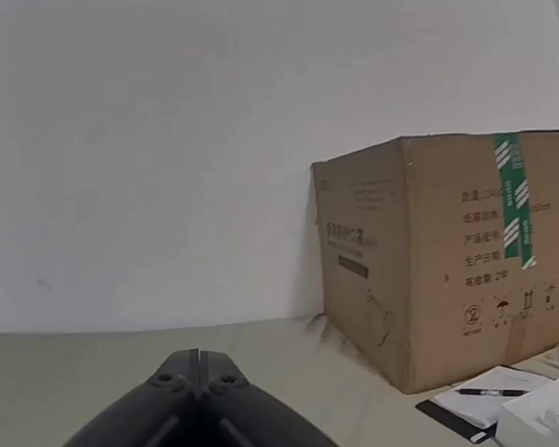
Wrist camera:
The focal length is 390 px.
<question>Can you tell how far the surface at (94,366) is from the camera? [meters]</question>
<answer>0.886</answer>
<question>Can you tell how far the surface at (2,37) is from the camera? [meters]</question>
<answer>1.034</answer>
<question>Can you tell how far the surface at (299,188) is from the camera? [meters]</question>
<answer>1.293</answer>
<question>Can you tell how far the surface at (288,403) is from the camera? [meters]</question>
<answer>0.722</answer>
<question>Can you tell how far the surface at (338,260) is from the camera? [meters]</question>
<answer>1.128</answer>
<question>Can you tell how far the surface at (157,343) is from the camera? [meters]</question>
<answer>1.066</answer>
